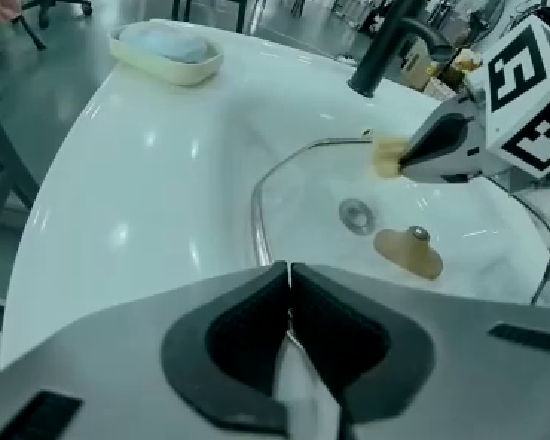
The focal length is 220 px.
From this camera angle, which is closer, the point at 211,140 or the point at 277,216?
the point at 211,140

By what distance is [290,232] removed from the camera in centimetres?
24.4

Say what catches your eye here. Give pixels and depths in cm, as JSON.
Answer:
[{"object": "knob", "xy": [411, 253], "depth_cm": 19.7}, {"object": "sponge", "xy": [387, 158], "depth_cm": 23.9}]

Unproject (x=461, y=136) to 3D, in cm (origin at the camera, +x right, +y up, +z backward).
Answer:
(17.7, 6.9, -16.3)

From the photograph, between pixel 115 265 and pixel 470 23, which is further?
pixel 470 23

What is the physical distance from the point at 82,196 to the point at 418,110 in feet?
1.452

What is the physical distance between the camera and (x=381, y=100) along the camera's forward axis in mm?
281

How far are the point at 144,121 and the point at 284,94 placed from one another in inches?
5.96

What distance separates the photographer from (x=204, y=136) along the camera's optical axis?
5.98 inches

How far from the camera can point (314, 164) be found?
29.1cm

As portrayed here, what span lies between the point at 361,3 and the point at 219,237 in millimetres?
4411

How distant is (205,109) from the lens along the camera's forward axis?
0.162 m

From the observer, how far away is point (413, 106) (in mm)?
310

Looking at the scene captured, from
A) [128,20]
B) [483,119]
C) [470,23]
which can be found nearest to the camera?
[483,119]

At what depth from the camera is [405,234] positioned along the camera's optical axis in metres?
0.201

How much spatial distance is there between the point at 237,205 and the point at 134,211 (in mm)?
69

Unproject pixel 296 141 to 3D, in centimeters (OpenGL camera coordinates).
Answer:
(2.6, 9.3, -25.6)

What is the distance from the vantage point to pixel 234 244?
0.445 feet
